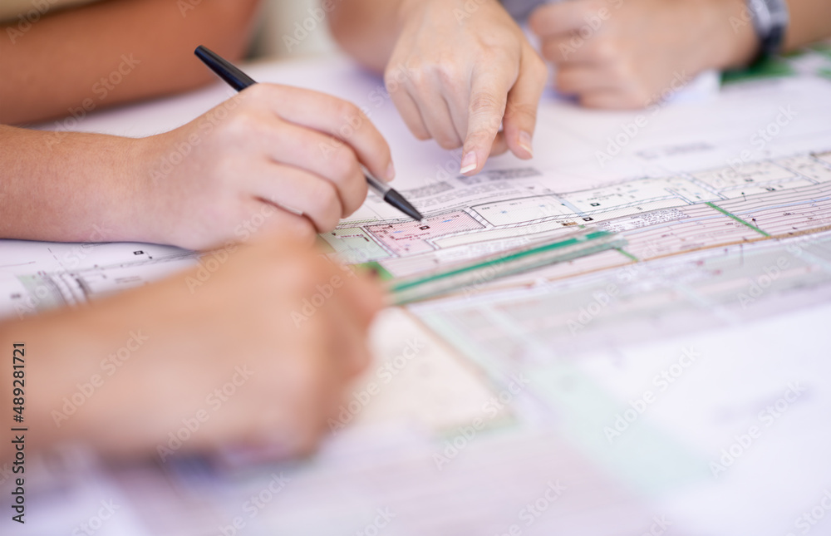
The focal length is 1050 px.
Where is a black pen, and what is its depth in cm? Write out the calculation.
Location: (247, 81)
Edges: (197, 48), (421, 219)
Apparent size = sqrt((421 - 197)**2 + (219 - 48)**2) = 282 px
Real size ~ 13.5 cm
Depth = focal length * real size / apparent size = 1050 * 13.5 / 282 = 50.3 cm
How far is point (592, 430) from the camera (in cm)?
36.2
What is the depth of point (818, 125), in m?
0.601
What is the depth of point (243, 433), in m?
0.352
